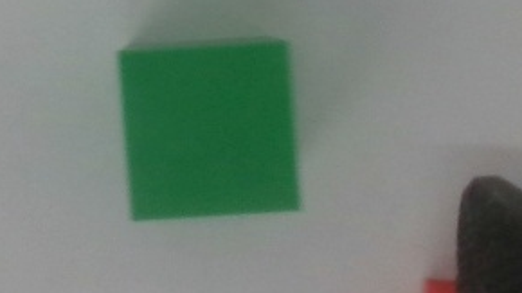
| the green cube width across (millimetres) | 48 |
